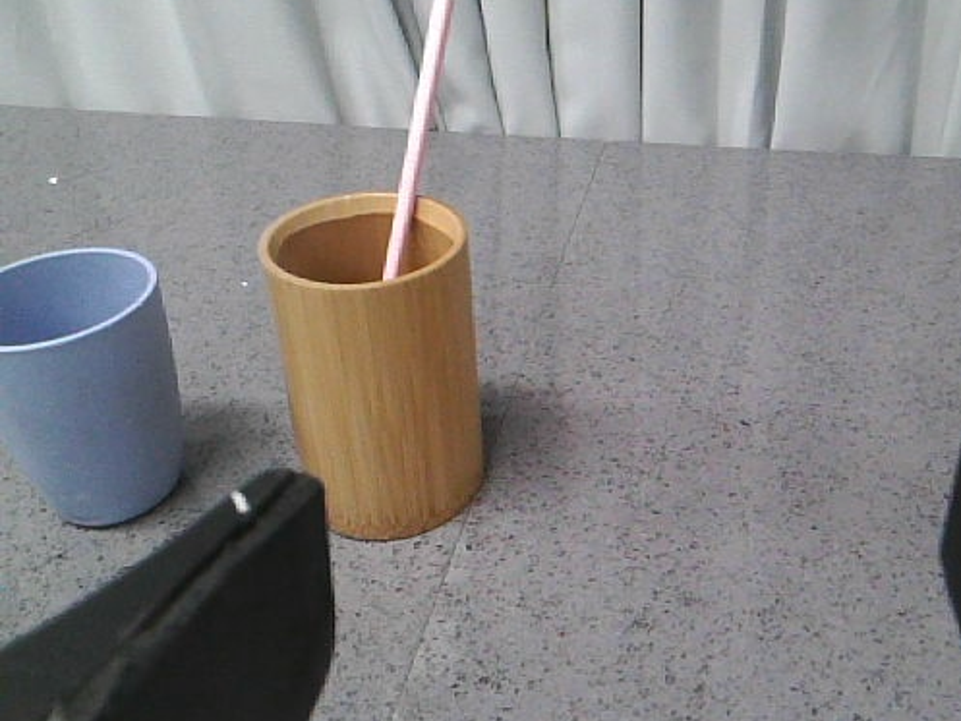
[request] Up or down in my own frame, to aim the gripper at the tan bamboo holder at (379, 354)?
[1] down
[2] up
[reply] 1
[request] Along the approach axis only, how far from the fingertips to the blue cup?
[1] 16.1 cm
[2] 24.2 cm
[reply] 2
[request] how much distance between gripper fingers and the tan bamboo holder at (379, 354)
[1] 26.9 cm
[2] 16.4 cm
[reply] 1
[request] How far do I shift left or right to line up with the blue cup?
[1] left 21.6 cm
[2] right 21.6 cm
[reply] 1
